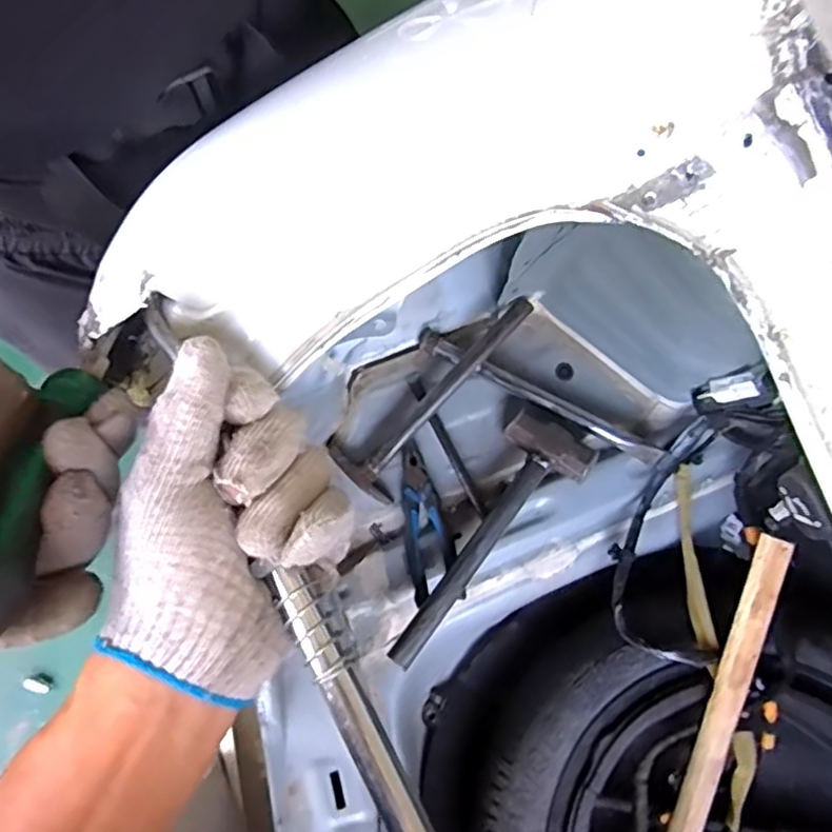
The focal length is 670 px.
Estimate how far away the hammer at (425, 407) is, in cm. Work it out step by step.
Edges: (518, 298), (372, 496)
Physical span across the line of sight ≈ 29.6 cm
Apparent span = √((518 − 372)² + (496 − 298)²) = 246 px
Depth = focal length × physical span ÷ apparent span = 670 × 29.6 ÷ 246 = 80.6 cm
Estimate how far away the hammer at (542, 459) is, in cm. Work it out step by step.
Edges: (572, 434), (388, 656)
Physical span across the line of sight ≈ 32.1 cm
Apparent span = √((572 − 388)² + (656 − 434)²) = 288 px
Depth = focal length × physical span ÷ apparent span = 670 × 32.1 ÷ 288 = 74.7 cm
